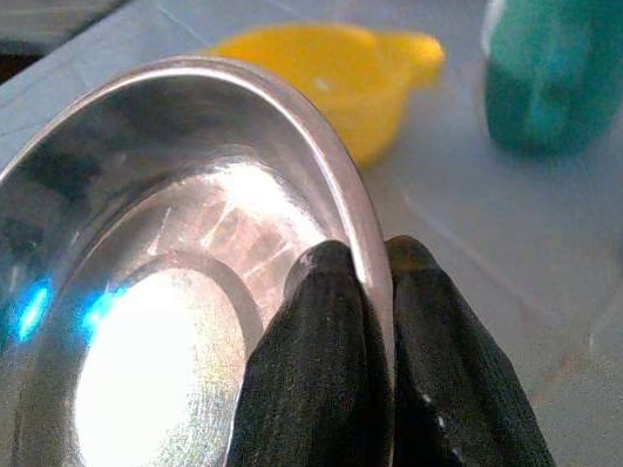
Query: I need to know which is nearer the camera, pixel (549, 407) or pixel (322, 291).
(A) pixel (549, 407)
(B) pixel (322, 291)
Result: B
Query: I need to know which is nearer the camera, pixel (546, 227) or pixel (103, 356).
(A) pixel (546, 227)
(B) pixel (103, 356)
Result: B
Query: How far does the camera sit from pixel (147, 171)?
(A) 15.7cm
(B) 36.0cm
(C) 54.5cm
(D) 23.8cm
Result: A
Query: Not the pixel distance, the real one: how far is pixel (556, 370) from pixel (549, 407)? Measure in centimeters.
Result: 1.4cm.
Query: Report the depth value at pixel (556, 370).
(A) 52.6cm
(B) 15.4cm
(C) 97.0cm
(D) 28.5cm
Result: B
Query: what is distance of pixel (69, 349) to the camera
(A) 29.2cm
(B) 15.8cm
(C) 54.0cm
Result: B
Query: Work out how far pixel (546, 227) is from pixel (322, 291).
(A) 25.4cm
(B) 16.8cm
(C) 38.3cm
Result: B
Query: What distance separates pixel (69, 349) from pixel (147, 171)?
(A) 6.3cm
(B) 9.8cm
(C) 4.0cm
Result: A
